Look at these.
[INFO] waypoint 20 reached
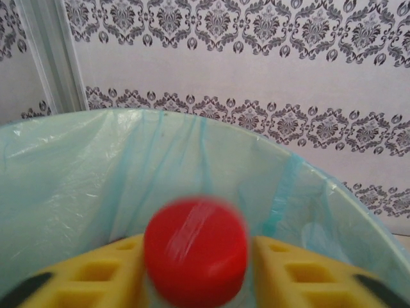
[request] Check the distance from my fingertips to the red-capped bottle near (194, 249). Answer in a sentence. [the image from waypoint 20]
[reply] The red-capped bottle near (194, 249) lies roughly 2.2 centimeters from the fingertips.
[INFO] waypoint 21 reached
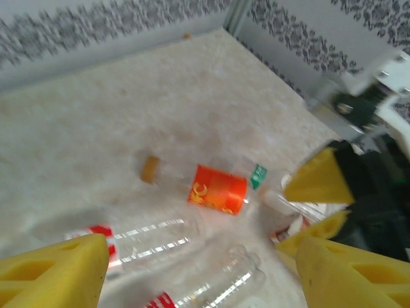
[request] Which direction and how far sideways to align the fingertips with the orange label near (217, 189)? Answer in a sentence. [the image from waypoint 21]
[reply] The sideways correction needed to align the end effector with the orange label near (217, 189) is 2.1 centimeters to the right.
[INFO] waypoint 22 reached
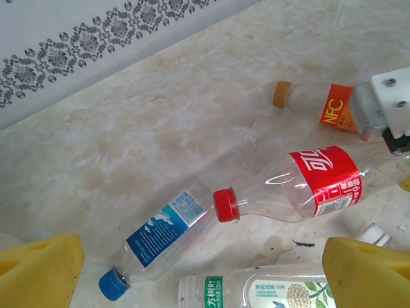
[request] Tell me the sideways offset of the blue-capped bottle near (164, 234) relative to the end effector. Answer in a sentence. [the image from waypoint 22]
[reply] The left/right gap between the gripper fingers and the blue-capped bottle near (164, 234) measures 4.3 centimeters to the left.
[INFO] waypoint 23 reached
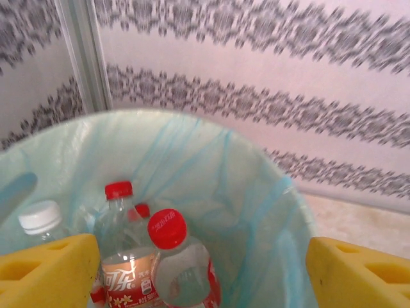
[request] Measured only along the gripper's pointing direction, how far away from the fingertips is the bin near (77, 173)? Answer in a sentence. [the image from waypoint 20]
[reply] The bin near (77, 173) lies ahead of the gripper tips, along the gripper axis, by 10.1 centimeters.
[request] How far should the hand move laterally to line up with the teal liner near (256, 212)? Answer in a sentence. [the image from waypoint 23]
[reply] The horizontal offset in the image from the tool tip to the teal liner near (256, 212) is 5.2 centimeters to the right.
